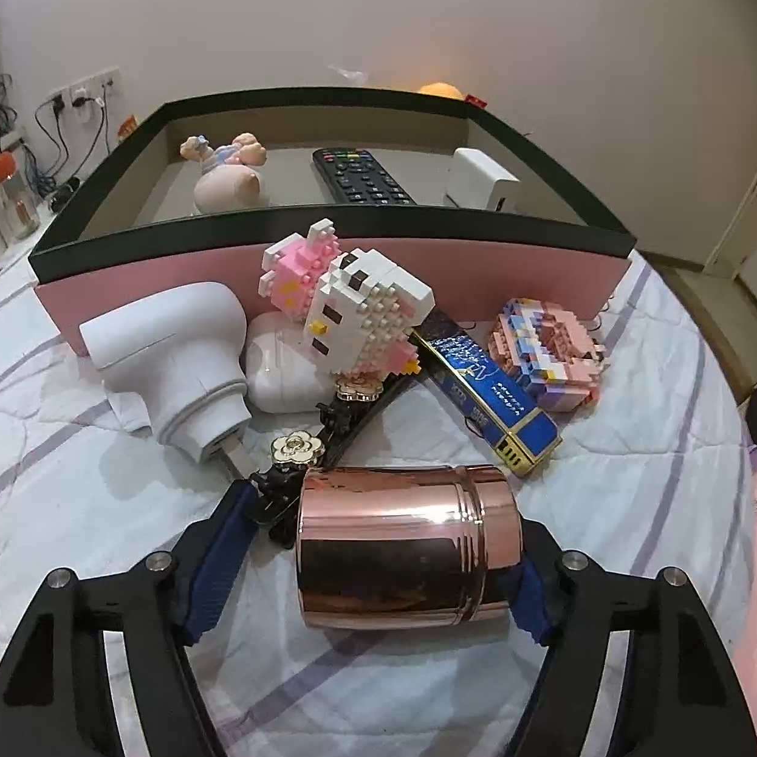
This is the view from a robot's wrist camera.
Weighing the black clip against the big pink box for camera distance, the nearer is the black clip.
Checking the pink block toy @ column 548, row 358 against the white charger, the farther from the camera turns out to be the white charger.
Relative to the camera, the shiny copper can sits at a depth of 8.0 cm.
